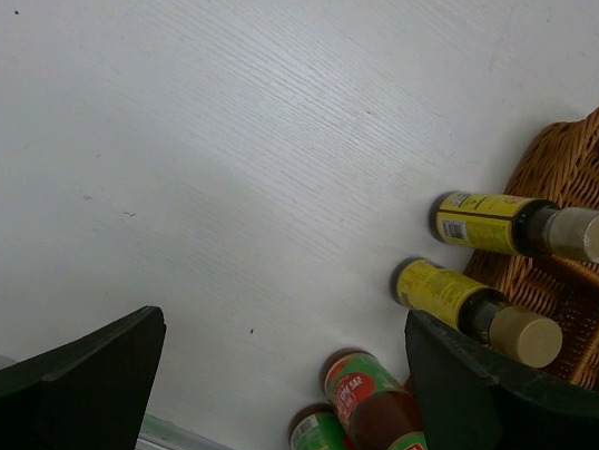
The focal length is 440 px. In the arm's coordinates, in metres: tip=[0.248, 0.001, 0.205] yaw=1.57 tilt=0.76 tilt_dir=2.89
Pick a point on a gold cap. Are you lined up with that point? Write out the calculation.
Gold cap: pixel (522, 334)
Going straight down, the gripper lands at: (233, 253)
Offset right in the picture ≈ 0.133 m
Offset up in the picture ≈ -0.027 m
Picture right, in the arm's axes = (cos(yaw), sin(yaw)) = (cos(1.57), sin(1.57)) = (0.001, 1.000)
Picture up, in the arm's axes = (-sin(yaw), cos(yaw)) = (-1.000, 0.001)
Move = offset right · picture right + offset up · picture up = 0.133 · (0.001, 1.000) + (-0.027) · (-1.000, 0.001) = (0.027, 0.133) m
New position = tip + move = (0.248, 0.001) + (0.027, 0.133) = (0.275, 0.134) m
Distance to move = √(0.027² + 0.133²) = 0.136 m
Lined up (within 0.02 m)? 0.136 ≥ 0.02, so no
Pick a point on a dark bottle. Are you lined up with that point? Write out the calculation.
Dark bottle: pixel (498, 223)
Going straight down, the gripper lands at: (233, 253)
Offset right in the picture ≈ 0.160 m
Offset up in the picture ≈ 0.027 m
Picture right, in the arm's axes = (cos(yaw), sin(yaw)) = (cos(1.57), sin(1.57)) = (0.001, 1.000)
Picture up, in the arm's axes = (-sin(yaw), cos(yaw)) = (-1.000, 0.001)
Move = offset right · picture right + offset up · picture up = 0.160 · (0.001, 1.000) + 0.027 · (-1.000, 0.001) = (-0.027, 0.160) m
New position = tip + move = (0.248, 0.001) + (-0.027, 0.160) = (0.221, 0.161) m
Distance to move = √((-0.027)² + 0.160²) = 0.162 m
Lined up (within 0.02 m)? 0.162 ≥ 0.02, so no
